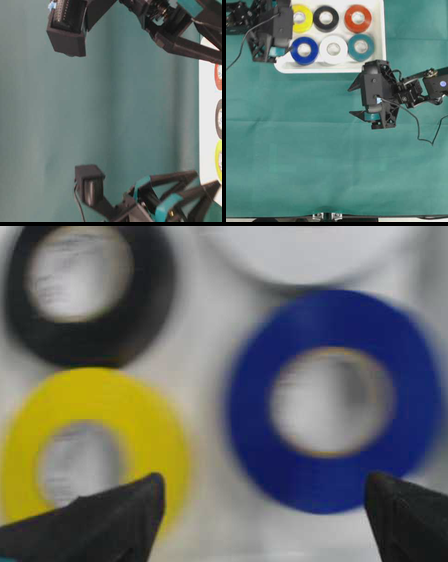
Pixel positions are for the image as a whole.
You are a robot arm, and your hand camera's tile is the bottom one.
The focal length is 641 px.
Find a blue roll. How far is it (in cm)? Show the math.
Location: (332, 397)
Endpoints: (240, 461), (423, 336)
Size in the image = √((423 − 240)² + (461 − 336)²) = 222 px
Real size ≈ 7.1 cm
Distance from the camera = focal length × real size / size in the image = 641 × 7.1 / 222 = 20.5 cm
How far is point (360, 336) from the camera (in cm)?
20.7
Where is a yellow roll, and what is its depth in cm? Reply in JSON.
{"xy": [91, 451], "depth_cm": 25.3}
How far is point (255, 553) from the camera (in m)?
0.234
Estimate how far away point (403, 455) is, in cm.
20.4
